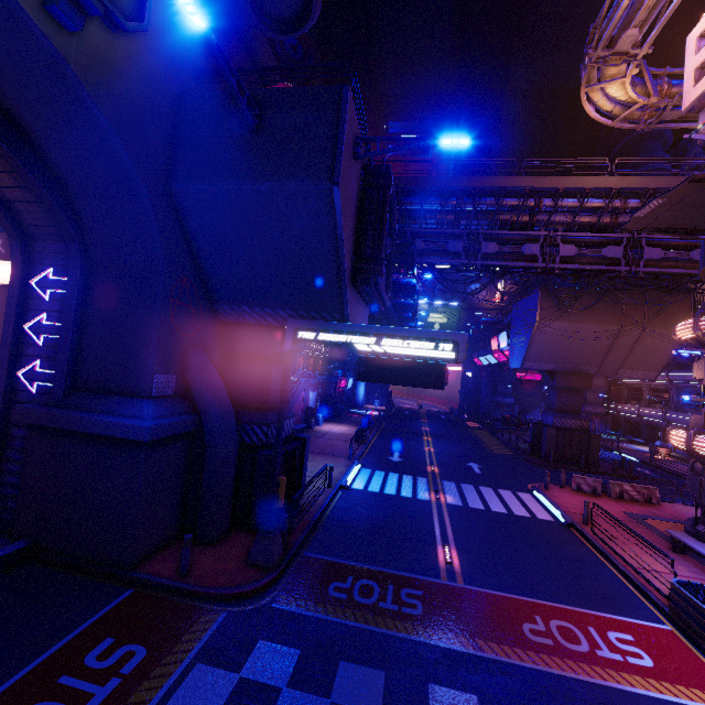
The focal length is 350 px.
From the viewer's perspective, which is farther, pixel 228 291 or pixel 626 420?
pixel 626 420

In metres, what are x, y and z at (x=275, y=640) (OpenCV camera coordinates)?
(-1.69, 6.36, 7.79)

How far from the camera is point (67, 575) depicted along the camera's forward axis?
923 cm

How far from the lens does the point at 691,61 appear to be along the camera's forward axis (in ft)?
48.0

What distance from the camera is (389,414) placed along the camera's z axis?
166ft

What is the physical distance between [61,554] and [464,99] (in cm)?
7956

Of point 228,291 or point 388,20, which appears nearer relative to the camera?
point 228,291

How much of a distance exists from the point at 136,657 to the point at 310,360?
4693 cm

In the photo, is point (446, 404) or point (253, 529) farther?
point (446, 404)

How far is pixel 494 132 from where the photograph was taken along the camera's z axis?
56.9 m

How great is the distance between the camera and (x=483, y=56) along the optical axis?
197 ft

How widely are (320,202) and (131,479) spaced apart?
907cm

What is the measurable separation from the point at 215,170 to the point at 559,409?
100ft

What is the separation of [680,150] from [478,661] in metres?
81.3

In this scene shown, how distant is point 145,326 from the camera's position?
10.2 m

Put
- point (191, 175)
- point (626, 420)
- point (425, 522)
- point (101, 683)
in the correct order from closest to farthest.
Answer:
point (101, 683) → point (191, 175) → point (425, 522) → point (626, 420)

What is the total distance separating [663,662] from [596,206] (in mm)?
23473

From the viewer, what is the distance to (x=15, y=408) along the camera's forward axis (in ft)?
32.8

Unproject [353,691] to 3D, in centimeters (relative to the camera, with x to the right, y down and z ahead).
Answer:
(1, 649, 675)

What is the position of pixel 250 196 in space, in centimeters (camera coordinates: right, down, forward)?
(-284, -434, 982)

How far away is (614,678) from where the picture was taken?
770 centimetres

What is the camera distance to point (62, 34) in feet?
22.8

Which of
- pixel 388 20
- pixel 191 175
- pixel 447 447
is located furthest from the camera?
pixel 388 20
